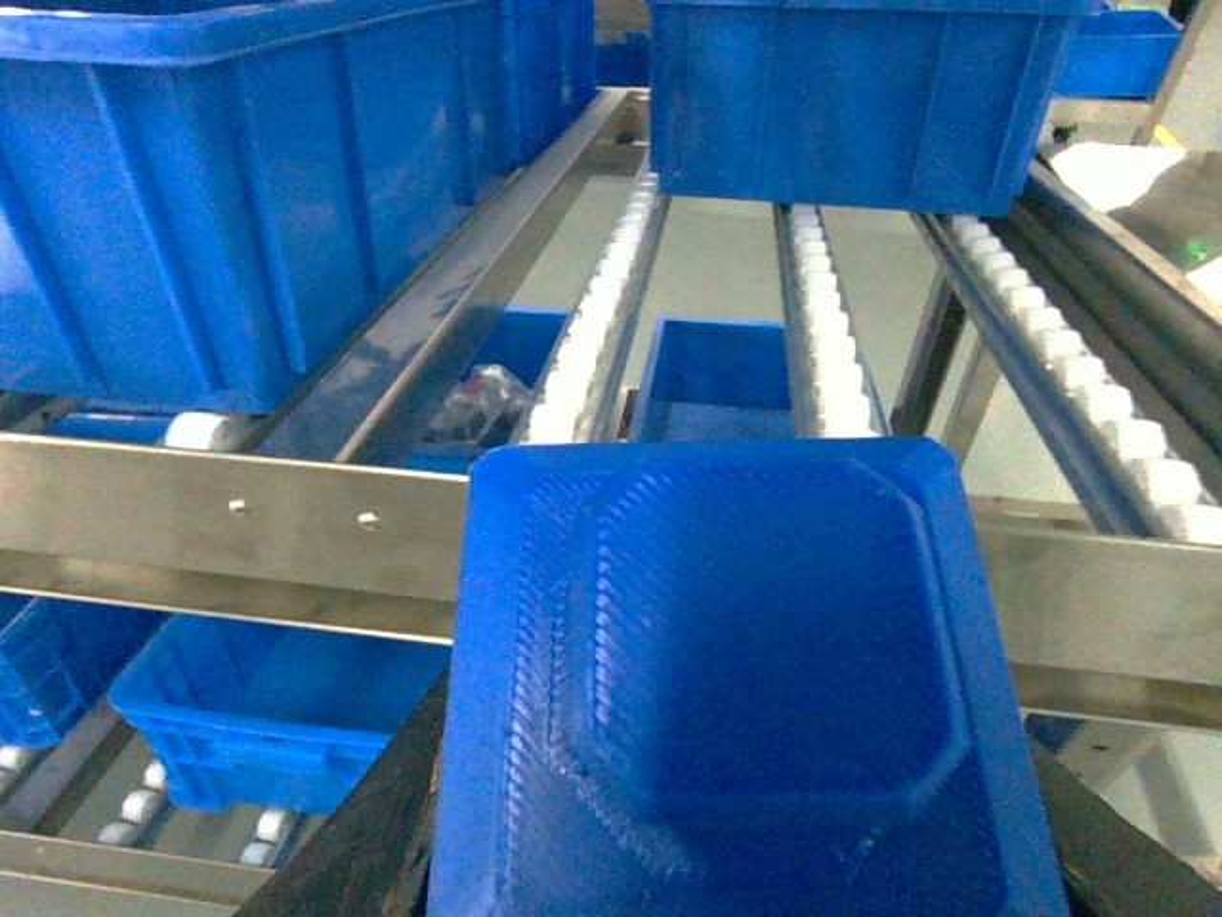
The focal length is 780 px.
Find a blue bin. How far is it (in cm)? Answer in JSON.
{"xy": [860, 98], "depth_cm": 62.9}
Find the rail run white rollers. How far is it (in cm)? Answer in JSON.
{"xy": [594, 325], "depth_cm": 48.3}
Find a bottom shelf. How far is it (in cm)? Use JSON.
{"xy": [231, 526], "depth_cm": 32.1}
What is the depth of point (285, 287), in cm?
36.7
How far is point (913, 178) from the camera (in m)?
0.666
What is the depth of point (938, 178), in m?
0.665
